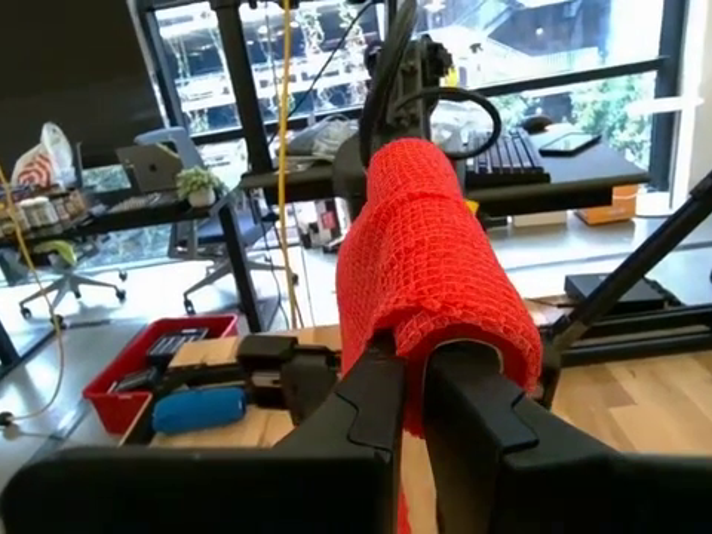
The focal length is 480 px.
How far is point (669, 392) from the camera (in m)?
0.527
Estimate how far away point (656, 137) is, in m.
2.965
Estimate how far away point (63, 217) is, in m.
2.187
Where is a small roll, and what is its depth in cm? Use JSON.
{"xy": [193, 410], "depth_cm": 59.6}
